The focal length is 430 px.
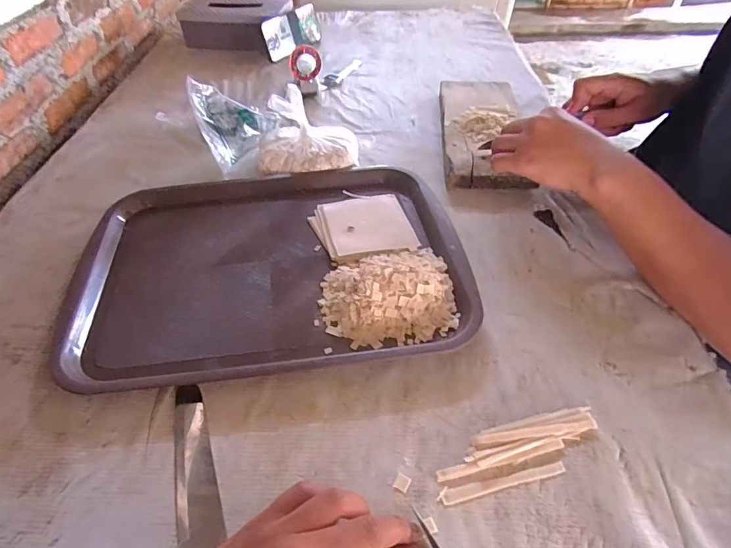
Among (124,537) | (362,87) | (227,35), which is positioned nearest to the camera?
(124,537)

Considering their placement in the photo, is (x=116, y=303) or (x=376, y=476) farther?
(x=116, y=303)

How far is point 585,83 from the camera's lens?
1.894ft

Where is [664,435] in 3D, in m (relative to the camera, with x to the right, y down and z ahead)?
(0.239, 0.130, 0.366)

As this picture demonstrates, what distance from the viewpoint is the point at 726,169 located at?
0.499m

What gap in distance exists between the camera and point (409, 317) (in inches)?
16.68

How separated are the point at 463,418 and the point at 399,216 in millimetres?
251

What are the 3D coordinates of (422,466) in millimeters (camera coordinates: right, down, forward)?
(43, 151, 339)

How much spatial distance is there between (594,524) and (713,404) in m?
0.161

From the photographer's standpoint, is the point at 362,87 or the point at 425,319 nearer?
the point at 425,319

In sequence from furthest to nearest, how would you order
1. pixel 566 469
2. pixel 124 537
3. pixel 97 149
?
pixel 97 149 > pixel 566 469 > pixel 124 537

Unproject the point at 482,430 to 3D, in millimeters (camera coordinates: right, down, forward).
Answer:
(94, 128, 359)

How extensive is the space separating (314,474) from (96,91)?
93.7 centimetres

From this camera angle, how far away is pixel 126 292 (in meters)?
0.441

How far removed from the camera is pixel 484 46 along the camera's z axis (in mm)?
968

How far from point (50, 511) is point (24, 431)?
0.284 ft

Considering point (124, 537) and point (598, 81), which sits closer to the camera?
point (124, 537)

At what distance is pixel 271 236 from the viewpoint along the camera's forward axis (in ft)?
1.710

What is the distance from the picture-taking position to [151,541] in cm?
29.2

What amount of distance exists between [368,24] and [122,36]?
23.22 inches

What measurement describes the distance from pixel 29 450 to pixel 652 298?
0.604m

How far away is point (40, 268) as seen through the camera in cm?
47.3

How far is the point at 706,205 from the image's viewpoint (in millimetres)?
516
